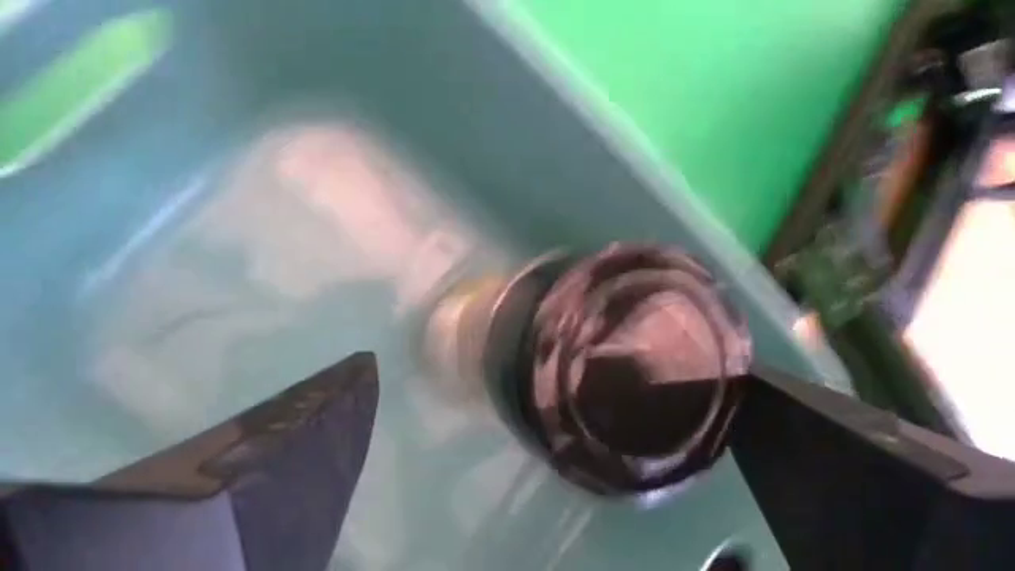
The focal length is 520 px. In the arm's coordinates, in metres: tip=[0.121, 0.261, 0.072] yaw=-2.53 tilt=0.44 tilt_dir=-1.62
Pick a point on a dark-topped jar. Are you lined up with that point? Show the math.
Dark-topped jar: pixel (625, 364)
Spot straight below the gripper: (556, 373)
Gap right in the image ≈ 0.003 m
Gap up in the image ≈ 0.006 m
Image right, in the arm's axes = (cos(yaw), sin(yaw)) = (cos(-2.53), sin(-2.53)) = (-0.819, -0.574)
Image up, in the arm's axes = (-sin(yaw), cos(yaw)) = (0.574, -0.819)
Move = gap right × image right + gap up × image up = 0.003 × (-0.819, -0.574) + 0.006 × (0.574, -0.819) = (0.001, -0.007) m
New position = tip + move = (0.121, 0.261) + (0.001, -0.007) = (0.122, 0.254) m
Distance to move = √(0.001² + (-0.007)²) = 0.007 m
Lined up (within 0.02 m)? 0.007 < 0.02, so yes
